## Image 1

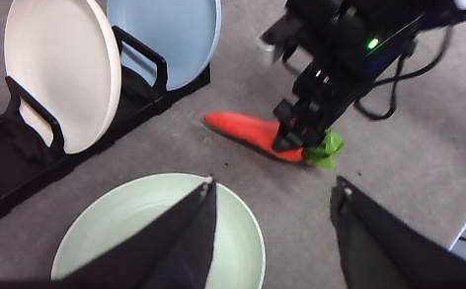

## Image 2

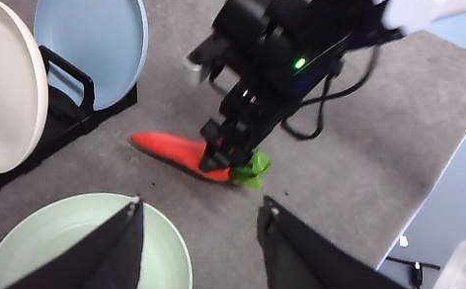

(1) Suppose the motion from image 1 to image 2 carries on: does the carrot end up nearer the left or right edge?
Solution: Left
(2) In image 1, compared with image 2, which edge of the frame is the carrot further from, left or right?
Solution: Left
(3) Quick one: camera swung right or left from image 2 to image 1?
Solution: Left
